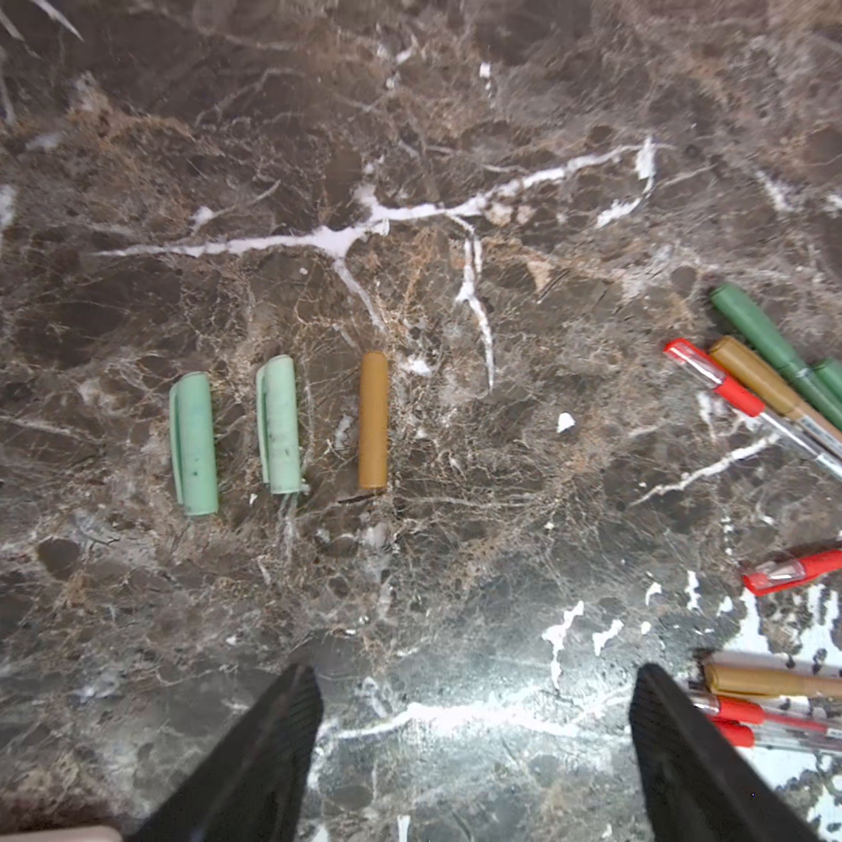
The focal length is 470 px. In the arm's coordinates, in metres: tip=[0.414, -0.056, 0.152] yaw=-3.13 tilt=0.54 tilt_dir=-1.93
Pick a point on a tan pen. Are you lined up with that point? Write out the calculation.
Tan pen: pixel (729, 352)
Going straight down, the gripper lands at: (413, 536)
Gap right in the picture ≈ 0.170 m
Gap up in the picture ≈ 0.089 m
Picture right, in the arm's axes = (cos(yaw), sin(yaw)) = (cos(-3.13), sin(-3.13)) = (-1.000, -0.012)
Picture up, in the arm's axes = (-sin(yaw), cos(yaw)) = (0.012, -1.000)
Move = gap right · picture right + gap up · picture up = 0.170 · (-1.000, -0.012) + 0.089 · (0.012, -1.000) = (-0.169, -0.091) m
Goal = tip + move = (0.414, -0.056) + (-0.169, -0.091) = (0.245, -0.147) m
Distance to move = √((-0.169)² + (-0.091)²) = 0.192 m
Lined up (within 0.02 m)? 0.192 ≥ 0.02, so no
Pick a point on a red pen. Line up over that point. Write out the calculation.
Red pen: pixel (682, 352)
Going straight down, the gripper lands at: (413, 536)
Gap right in the picture ≈ 0.144 m
Gap up in the picture ≈ 0.089 m
Picture right, in the arm's axes = (cos(yaw), sin(yaw)) = (cos(-3.13), sin(-3.13)) = (-1.000, -0.012)
Picture up, in the arm's axes = (-sin(yaw), cos(yaw)) = (0.012, -1.000)
Move = gap right · picture right + gap up · picture up = 0.144 · (-1.000, -0.012) + 0.089 · (0.012, -1.000) = (-0.143, -0.091) m
Goal = tip + move = (0.414, -0.056) + (-0.143, -0.091) = (0.271, -0.147) m
Distance to move = √((-0.143)² + (-0.091)²) = 0.169 m
Already lined up (within 0.02 m)? 0.169 ≥ 0.02, so no
